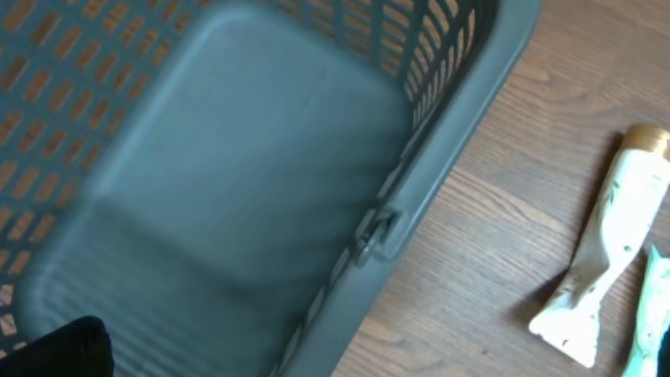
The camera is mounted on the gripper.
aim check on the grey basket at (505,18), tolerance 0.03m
no
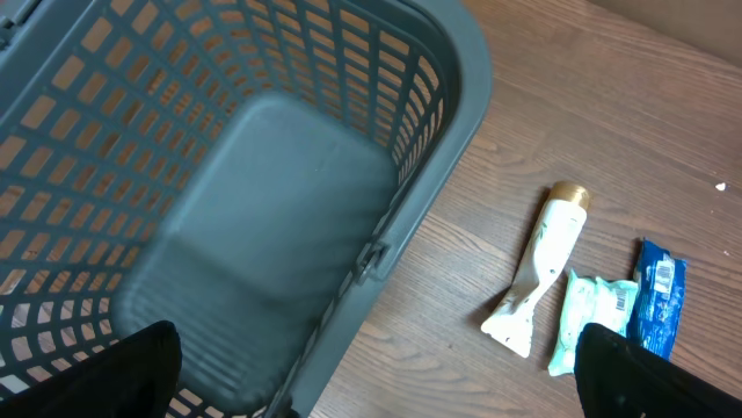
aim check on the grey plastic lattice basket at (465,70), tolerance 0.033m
no
